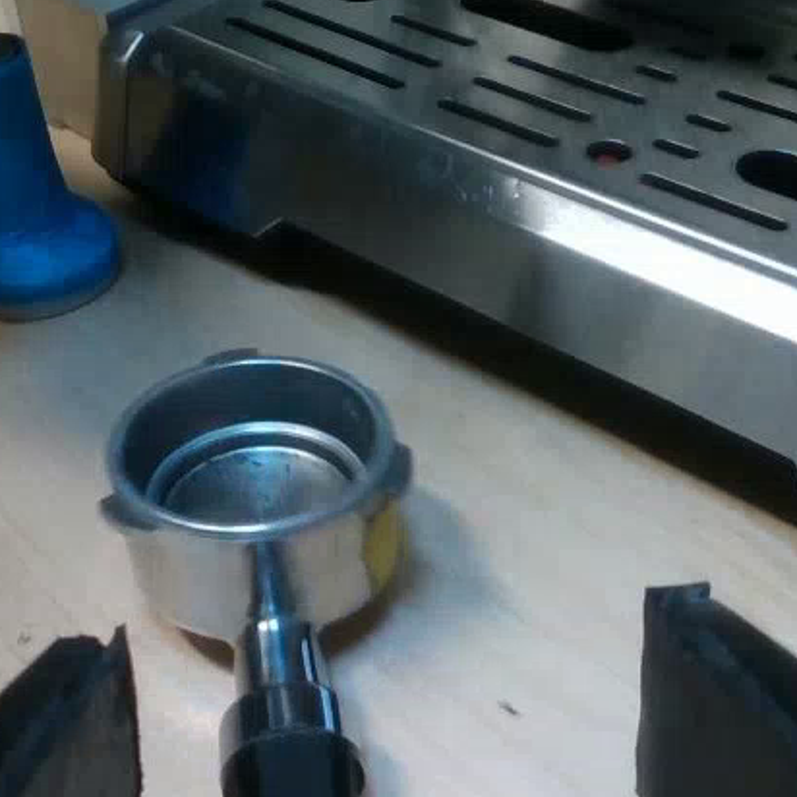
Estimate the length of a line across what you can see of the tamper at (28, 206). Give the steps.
Actual span: about 7.6 cm
Edge pixels: (19, 37), (34, 319)
Apparent span = sqrt((34 - 19)^2 + (319 - 37)^2) = 282 px
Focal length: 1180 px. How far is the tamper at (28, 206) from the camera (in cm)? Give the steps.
Depth = focal length * actual span / apparent span = 1180 * 7.6 / 282 = 31.8 cm
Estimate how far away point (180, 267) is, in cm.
35.8
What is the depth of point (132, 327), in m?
0.337
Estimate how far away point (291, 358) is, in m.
0.270
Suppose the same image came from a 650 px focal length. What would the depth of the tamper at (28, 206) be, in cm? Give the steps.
Depth = focal length * actual span / apparent span = 650 * 7.6 / 282 = 17.5 cm
